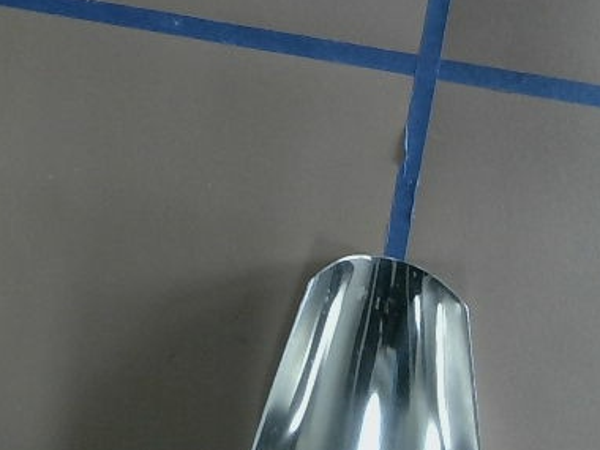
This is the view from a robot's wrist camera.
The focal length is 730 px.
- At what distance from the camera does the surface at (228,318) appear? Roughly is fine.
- 34 centimeters
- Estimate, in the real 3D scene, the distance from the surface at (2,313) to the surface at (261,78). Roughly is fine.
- 16 centimeters
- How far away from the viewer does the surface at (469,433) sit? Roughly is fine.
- 32 centimeters
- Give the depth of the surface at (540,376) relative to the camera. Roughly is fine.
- 33 centimeters
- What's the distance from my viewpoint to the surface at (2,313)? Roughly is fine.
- 34 centimeters
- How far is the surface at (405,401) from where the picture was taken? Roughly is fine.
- 31 centimeters
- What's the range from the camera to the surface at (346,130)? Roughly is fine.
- 33 centimeters
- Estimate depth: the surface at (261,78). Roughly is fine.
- 33 centimeters
